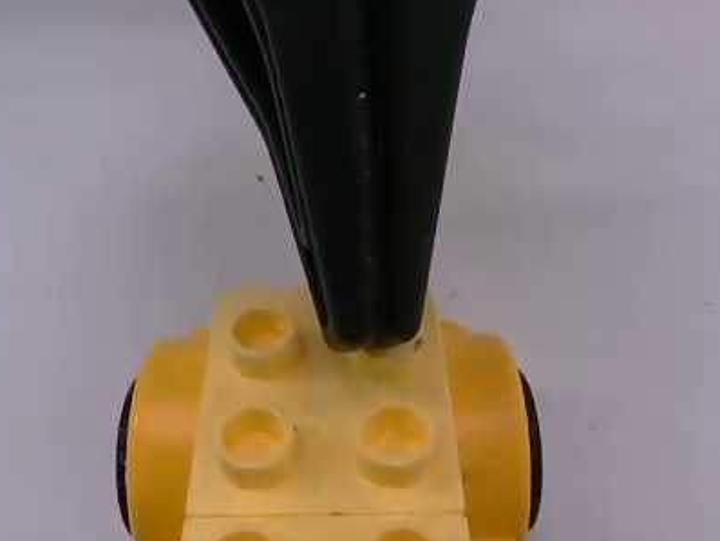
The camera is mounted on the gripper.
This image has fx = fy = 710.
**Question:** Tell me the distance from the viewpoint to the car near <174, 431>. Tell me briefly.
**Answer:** Roughly 0.093 metres from the viewpoint.

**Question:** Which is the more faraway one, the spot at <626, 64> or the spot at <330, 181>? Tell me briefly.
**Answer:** The spot at <626, 64> lies farther out.

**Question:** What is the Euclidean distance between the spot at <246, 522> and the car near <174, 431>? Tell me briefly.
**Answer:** Close to 0.023 metres.

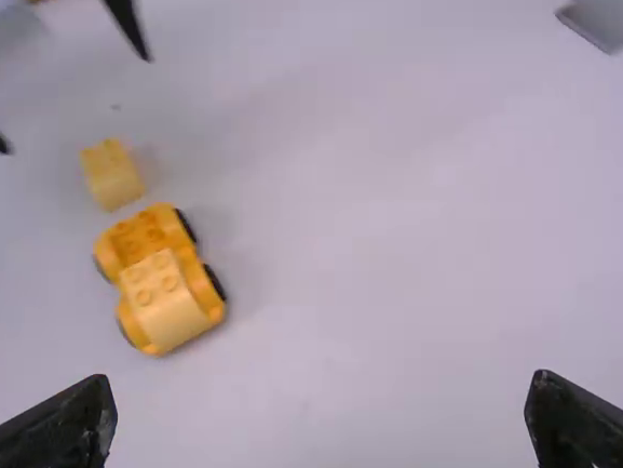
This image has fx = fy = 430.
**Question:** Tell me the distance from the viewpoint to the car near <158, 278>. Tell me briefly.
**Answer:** Roughly 0.243 metres from the viewpoint.

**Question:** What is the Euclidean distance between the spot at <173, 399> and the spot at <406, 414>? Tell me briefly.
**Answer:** Close to 0.137 metres.

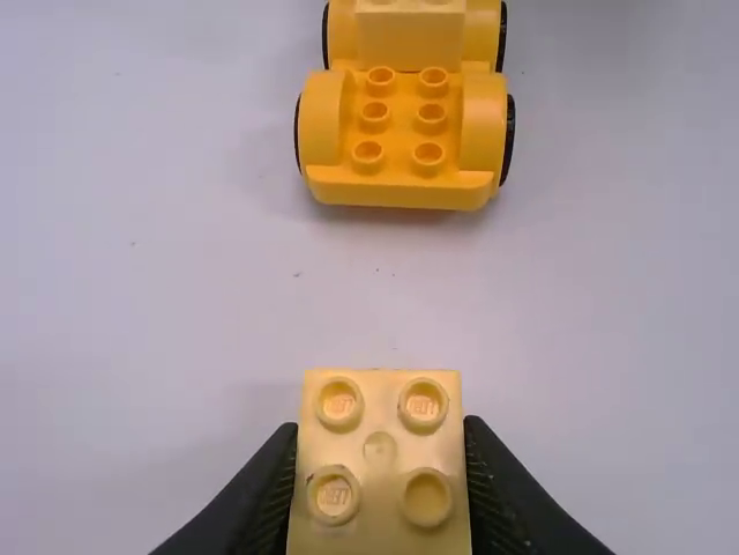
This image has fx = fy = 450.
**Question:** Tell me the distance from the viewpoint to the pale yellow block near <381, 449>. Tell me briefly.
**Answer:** Roughly 0.085 metres from the viewpoint.

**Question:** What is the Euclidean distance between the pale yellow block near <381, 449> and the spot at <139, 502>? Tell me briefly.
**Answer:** Close to 0.060 metres.

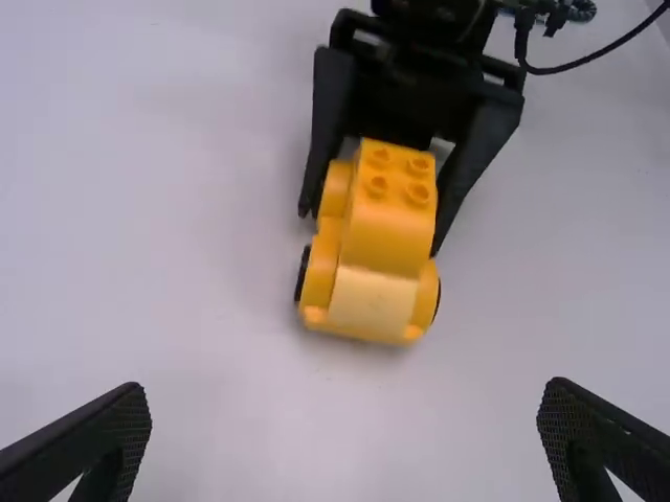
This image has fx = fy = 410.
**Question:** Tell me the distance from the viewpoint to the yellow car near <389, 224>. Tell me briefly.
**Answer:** Roughly 0.151 metres from the viewpoint.

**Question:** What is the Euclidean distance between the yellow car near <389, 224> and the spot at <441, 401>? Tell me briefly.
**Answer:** Close to 0.085 metres.

